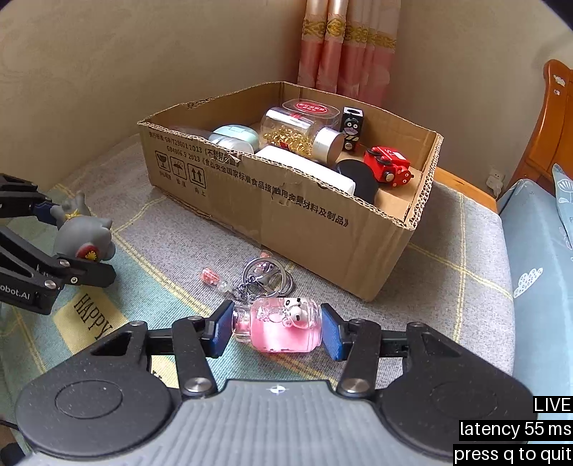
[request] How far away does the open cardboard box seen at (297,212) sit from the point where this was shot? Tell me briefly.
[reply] Depth: 16.8 cm.
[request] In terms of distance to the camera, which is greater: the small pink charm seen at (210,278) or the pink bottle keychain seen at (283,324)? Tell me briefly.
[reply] The small pink charm is deeper.
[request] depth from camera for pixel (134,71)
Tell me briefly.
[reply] Roughly 30.4 cm from the viewpoint.
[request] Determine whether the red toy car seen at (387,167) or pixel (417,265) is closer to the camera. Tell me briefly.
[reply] Looks like pixel (417,265).
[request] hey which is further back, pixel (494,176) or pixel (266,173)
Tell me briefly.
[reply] Farther: pixel (494,176)
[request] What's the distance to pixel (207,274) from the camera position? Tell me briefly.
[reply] I'd say 19.0 cm.
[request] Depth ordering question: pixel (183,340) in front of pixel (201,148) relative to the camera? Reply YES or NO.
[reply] YES
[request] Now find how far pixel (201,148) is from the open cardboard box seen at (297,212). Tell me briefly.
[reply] Best guess: 8.6 cm.
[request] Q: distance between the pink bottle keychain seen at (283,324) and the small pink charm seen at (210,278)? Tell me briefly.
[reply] 8.4 cm or so.
